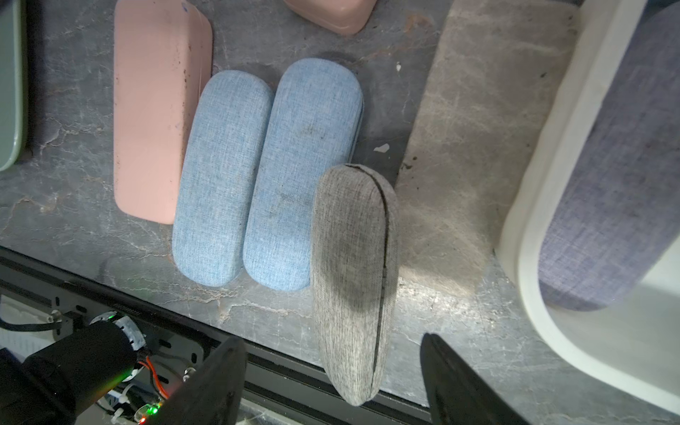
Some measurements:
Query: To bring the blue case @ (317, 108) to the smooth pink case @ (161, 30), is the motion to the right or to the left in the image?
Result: left
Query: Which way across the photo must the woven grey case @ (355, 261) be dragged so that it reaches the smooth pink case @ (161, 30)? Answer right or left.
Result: left
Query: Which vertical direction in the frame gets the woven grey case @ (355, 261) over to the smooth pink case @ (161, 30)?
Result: up
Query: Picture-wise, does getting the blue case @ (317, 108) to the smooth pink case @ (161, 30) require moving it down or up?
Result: up
